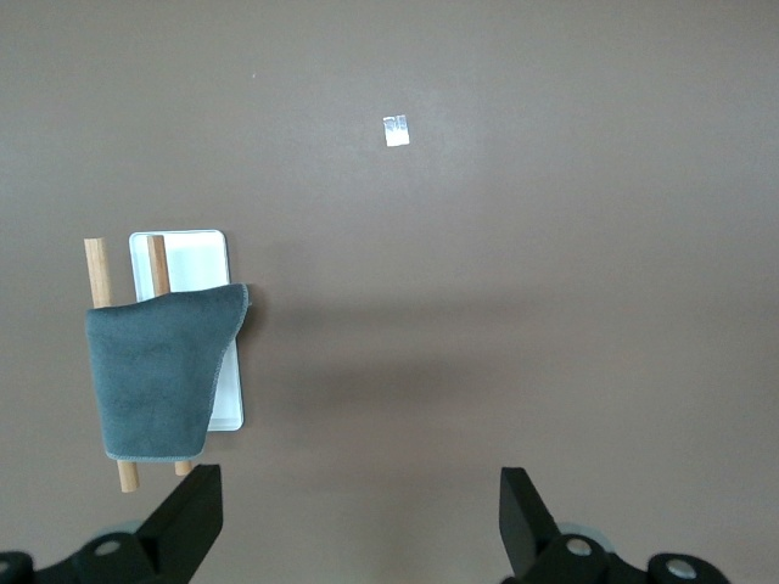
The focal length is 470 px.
Operator: Please indicate whether the robot's gripper is to the left or right of the cloth located at column 156, row 378 in the image.
Robot: Right
Operator: Does a 20cm forward stroke of the gripper carry the fingertips past the white rectangular tray located at column 195, row 258? Return a boolean.
Robot: False
Operator: Say the robot moves its gripper 10cm forward in the direction it's pointing. Would the fingertips end up past where they'd be level with the cloth located at column 156, row 378? Return a boolean.
Robot: False
Operator: Image-space vertical direction of the cloth located at column 156, row 378 relative to the white rectangular tray located at column 195, row 258: up or down?
Robot: Down
Operator: The white rectangular tray located at column 195, row 258 right or left of gripper?
Robot: Left
